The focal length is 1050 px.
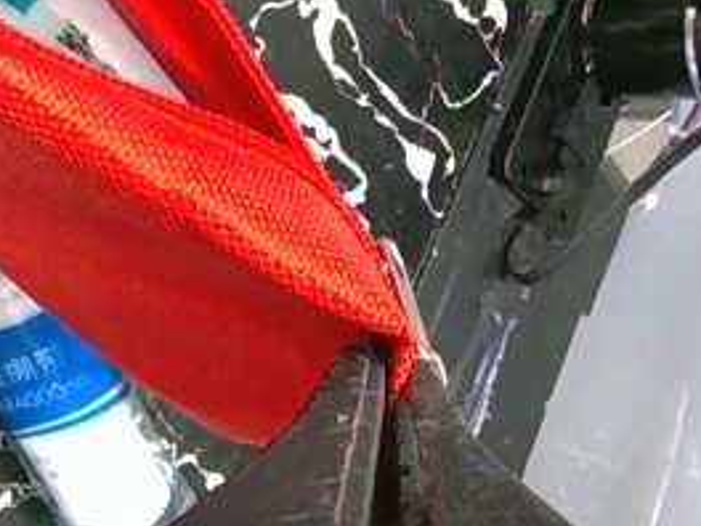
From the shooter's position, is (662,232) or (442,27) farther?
(662,232)

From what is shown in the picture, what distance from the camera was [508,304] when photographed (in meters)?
0.473

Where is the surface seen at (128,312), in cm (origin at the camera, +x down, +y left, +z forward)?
(0.7, 3.3, 15.8)

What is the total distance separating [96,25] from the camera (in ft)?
0.555

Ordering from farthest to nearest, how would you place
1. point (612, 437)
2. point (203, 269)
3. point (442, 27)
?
1. point (612, 437)
2. point (442, 27)
3. point (203, 269)

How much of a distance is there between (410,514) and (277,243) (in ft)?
0.164

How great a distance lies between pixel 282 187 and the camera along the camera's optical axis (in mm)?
136

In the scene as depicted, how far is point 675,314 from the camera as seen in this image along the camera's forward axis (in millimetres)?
600

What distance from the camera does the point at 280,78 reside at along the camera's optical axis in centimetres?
36.0

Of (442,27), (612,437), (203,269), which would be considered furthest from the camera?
(612,437)

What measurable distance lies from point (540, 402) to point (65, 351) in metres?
0.285

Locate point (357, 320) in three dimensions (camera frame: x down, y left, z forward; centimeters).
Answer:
(0.7, -0.1, 13.0)

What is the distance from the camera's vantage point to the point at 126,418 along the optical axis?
11.47 inches

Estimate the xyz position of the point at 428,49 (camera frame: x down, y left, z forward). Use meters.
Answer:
(-0.086, -0.032, 0.415)

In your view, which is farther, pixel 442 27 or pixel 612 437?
pixel 612 437

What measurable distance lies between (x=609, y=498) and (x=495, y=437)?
0.412 ft

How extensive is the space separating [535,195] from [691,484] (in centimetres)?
27.1

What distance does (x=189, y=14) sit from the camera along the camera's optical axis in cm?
16.4

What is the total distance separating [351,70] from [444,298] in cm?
10.9

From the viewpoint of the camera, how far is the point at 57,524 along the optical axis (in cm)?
30.0

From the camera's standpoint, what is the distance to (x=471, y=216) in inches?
17.65

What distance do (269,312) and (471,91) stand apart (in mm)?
318
